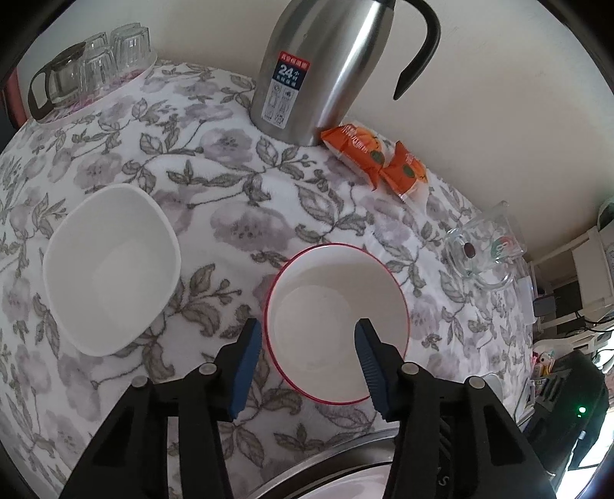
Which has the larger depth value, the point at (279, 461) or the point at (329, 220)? the point at (329, 220)
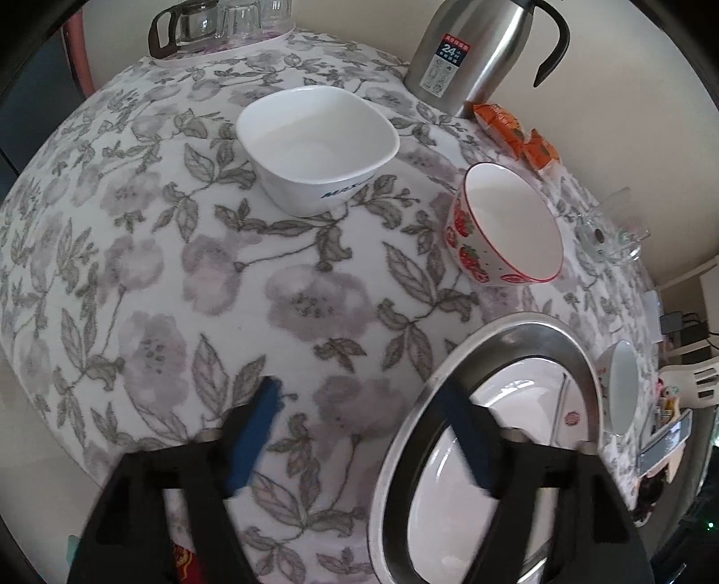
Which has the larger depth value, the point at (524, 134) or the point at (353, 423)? the point at (524, 134)
